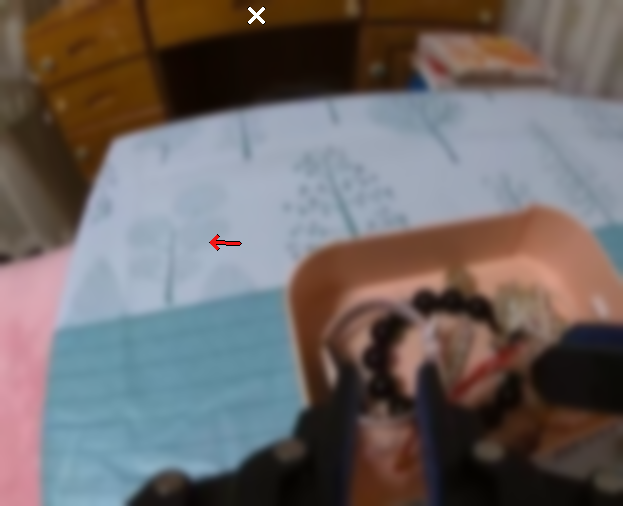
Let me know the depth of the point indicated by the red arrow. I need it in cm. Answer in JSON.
{"result_cm": 26.8}
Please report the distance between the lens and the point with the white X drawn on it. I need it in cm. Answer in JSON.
{"result_cm": 76.5}
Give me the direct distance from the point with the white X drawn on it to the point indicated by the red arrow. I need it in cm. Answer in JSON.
{"result_cm": 72.3}
